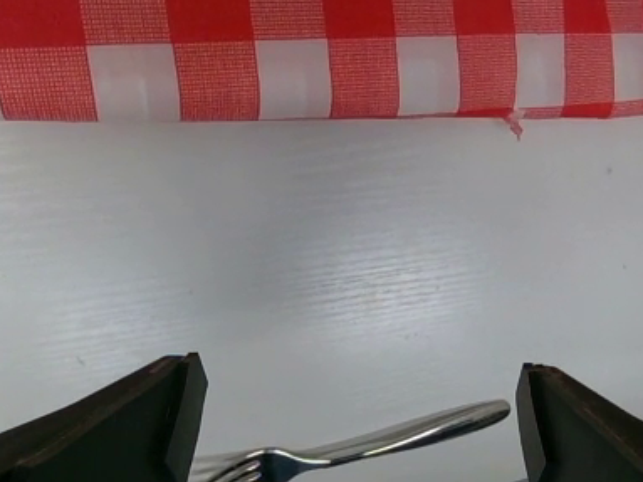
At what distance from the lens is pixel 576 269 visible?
364 mm

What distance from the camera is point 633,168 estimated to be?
356 millimetres

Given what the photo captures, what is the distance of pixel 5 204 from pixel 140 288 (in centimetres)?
6.0

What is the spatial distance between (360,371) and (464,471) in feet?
0.352

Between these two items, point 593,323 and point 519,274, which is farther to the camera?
point 593,323

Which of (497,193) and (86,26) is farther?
(497,193)

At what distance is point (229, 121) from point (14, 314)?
0.383ft

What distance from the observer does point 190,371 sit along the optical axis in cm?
15.4

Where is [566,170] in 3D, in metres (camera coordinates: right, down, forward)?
(0.129, -0.037, 0.342)

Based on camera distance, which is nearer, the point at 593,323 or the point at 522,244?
the point at 522,244

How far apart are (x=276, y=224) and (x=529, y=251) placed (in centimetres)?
14.1

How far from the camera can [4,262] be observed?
26.9cm

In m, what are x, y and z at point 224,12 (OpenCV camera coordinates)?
(-0.034, -0.081, 0.247)

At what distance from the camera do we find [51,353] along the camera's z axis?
28.4 cm

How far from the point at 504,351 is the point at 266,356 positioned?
138 millimetres

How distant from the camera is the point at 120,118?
0.801ft

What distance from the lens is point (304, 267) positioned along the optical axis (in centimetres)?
31.0

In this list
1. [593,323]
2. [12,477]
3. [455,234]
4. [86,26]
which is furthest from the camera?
[593,323]

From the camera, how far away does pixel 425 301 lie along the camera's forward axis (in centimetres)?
33.7

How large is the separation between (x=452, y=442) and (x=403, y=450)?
0.033m

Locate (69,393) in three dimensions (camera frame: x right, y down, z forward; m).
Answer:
(-0.109, 0.067, 0.292)

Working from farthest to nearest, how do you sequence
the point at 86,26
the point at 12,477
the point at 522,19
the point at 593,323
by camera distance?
1. the point at 593,323
2. the point at 522,19
3. the point at 86,26
4. the point at 12,477

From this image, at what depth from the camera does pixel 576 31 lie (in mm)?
294
